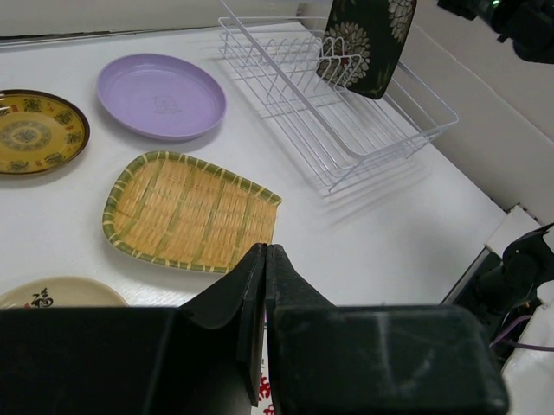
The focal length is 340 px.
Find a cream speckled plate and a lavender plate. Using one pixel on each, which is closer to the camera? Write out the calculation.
Cream speckled plate: at (56, 291), depth ≈ 34.7 cm
Lavender plate: at (160, 95), depth ≈ 55.4 cm
Depths: 34.7 < 55.4
Closer: cream speckled plate
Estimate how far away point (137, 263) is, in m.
0.396
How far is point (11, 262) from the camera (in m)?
0.352
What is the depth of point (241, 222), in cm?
45.5
